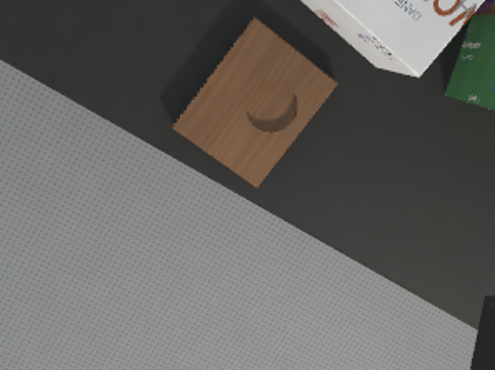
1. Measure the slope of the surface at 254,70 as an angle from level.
1 degree
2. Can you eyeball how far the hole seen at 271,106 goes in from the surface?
0.3 cm
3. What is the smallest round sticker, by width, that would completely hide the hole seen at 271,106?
2.6 cm
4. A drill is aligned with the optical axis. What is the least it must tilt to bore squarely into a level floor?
17 degrees
